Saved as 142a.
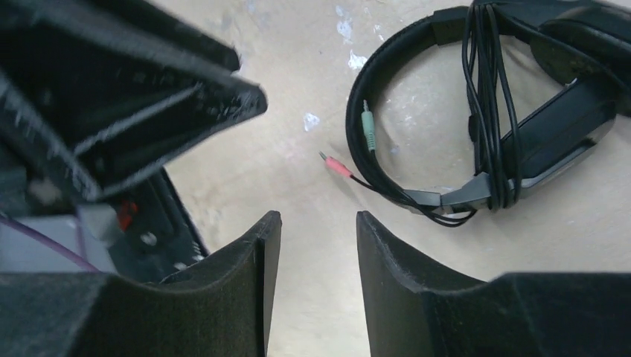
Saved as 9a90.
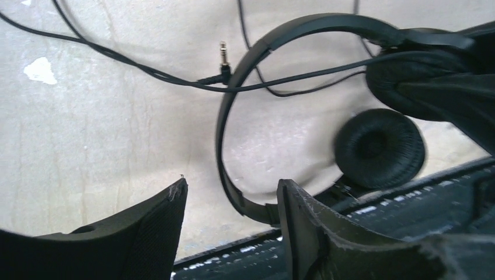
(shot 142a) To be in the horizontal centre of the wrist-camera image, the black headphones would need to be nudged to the left.
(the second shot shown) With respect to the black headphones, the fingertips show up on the left side of the frame.
